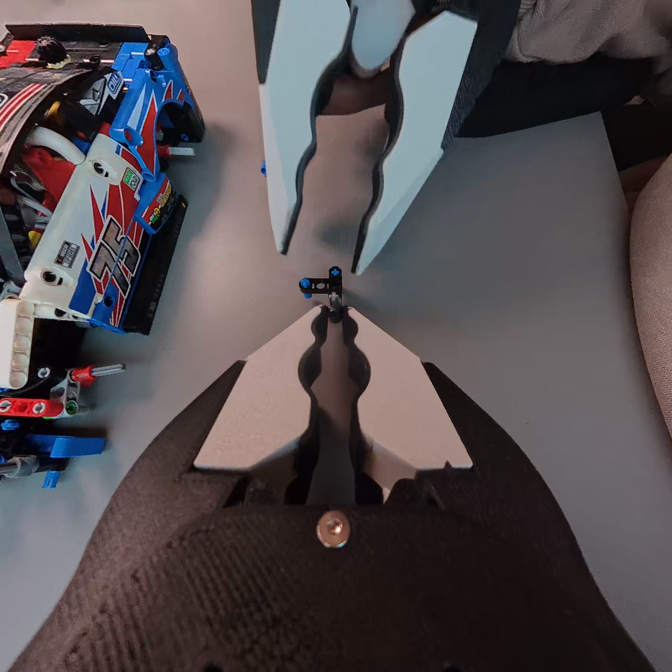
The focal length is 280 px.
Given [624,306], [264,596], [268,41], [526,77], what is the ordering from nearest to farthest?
[264,596] → [268,41] → [624,306] → [526,77]

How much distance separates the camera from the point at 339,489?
0.446 ft

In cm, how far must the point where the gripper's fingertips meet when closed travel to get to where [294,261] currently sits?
4.9

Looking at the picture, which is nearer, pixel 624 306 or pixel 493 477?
pixel 493 477

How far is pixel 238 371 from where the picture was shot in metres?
0.09

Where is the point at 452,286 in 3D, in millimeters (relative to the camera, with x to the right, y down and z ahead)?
(70, -30, 168)

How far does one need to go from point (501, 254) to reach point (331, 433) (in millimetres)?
148

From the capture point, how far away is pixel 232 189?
19.6cm

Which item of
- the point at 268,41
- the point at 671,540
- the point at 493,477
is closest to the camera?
the point at 493,477

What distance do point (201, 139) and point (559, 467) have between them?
305mm

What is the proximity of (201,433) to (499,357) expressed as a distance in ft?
0.49

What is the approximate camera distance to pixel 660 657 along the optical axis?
0.11m

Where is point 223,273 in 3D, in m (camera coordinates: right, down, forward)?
(-0.070, -0.039, 0.176)

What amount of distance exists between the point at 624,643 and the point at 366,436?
0.163ft

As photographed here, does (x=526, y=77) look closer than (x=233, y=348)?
No

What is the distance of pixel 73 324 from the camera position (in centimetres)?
15.5

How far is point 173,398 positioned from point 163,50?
0.21 metres

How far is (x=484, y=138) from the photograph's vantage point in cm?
20.4

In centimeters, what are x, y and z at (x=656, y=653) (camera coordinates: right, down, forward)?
(12.9, 12.8, 11.3)

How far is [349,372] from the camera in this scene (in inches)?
4.42

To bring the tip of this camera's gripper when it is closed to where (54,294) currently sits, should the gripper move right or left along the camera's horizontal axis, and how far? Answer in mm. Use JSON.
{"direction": "left", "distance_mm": 126}

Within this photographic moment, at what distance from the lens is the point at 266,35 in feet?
0.34

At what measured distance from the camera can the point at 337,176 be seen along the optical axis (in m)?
0.20

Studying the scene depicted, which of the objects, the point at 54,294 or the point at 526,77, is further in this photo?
the point at 526,77

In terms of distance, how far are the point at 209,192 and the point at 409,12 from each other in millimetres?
147

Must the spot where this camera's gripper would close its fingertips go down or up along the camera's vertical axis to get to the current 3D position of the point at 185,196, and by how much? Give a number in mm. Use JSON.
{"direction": "up", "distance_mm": 82}

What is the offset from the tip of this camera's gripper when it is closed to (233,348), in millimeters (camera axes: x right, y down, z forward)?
(-58, 22, 8)
